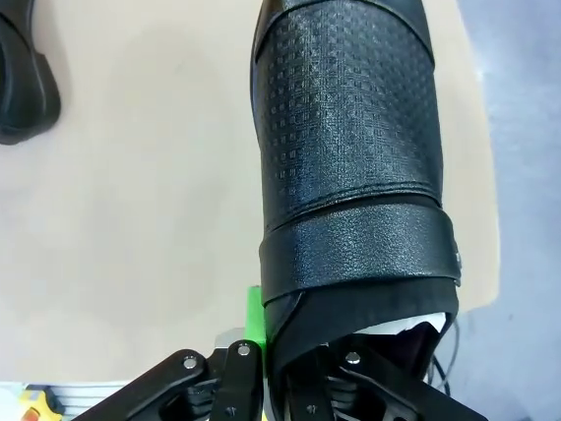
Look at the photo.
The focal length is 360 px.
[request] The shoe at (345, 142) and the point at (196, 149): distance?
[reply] 227 millimeters.
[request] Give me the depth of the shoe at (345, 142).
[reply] 98 millimeters.
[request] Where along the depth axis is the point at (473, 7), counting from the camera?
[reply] 1026 millimeters.
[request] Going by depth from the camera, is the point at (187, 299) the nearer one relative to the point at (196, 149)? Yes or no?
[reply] No.
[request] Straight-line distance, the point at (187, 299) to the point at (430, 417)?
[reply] 309 millimeters.
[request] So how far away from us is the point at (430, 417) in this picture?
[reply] 71 millimeters.
